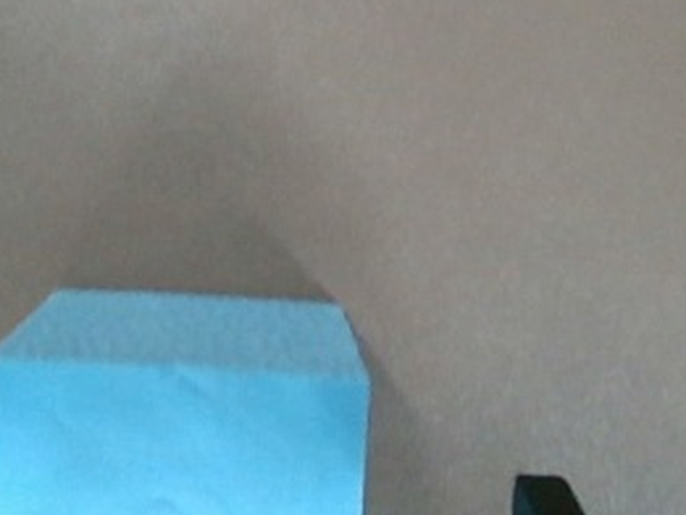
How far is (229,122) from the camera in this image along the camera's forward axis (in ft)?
0.68

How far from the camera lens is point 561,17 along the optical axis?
8.31 inches

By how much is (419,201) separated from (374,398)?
0.140ft

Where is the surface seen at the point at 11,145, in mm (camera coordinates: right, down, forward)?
(-68, -23, 205)

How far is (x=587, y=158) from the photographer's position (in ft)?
0.71

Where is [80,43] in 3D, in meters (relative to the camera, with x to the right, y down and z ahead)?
(-0.054, -0.044, 0.203)

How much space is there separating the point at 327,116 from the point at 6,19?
0.226ft

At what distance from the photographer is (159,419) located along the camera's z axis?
15.6cm

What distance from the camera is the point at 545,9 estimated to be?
210mm

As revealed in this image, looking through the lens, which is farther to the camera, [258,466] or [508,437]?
[508,437]

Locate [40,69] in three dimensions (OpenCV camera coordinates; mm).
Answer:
(-62, -39, 203)

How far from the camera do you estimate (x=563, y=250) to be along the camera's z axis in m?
0.22

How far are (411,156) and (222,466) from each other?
0.08 meters

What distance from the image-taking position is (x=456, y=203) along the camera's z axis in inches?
8.46

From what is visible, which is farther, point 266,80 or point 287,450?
point 266,80

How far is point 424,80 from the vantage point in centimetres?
21.0

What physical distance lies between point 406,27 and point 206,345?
0.267ft

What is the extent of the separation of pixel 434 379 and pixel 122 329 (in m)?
0.07

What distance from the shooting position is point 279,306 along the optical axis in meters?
0.21

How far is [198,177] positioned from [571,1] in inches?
3.37

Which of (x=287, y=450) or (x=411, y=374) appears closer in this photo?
(x=287, y=450)
